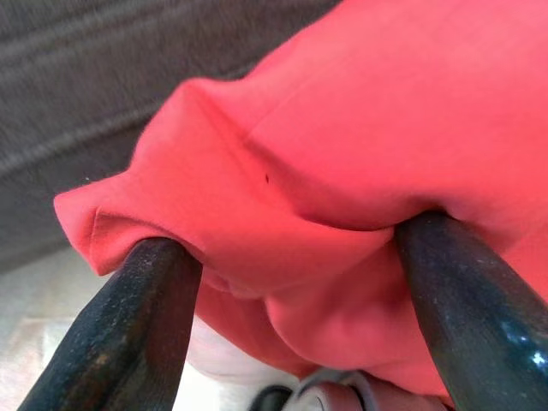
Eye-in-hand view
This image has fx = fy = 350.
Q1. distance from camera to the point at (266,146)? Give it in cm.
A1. 8.0 cm.

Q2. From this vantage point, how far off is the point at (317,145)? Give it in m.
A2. 0.077 m.

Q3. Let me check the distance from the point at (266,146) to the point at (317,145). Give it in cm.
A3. 1.2 cm.

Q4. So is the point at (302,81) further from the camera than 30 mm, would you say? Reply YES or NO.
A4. YES.

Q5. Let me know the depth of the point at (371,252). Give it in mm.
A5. 87 mm.

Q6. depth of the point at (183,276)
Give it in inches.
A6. 3.1 in.

